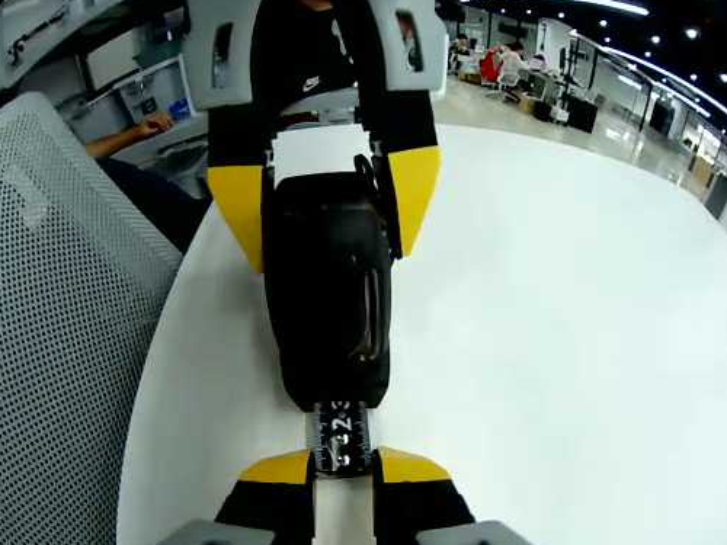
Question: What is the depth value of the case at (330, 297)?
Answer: 102mm

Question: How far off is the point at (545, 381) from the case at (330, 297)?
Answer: 129mm

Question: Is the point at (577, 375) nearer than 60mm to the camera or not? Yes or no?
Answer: no

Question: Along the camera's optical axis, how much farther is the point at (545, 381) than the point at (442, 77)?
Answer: 45mm

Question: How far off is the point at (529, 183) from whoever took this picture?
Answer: 307mm

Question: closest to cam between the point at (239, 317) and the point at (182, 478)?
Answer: the point at (182, 478)

